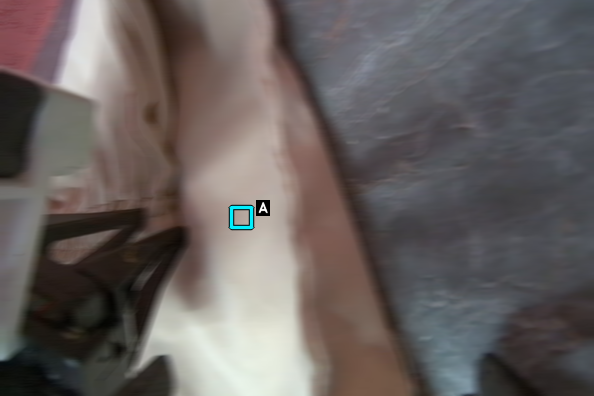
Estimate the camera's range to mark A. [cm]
17.0
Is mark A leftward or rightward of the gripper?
left
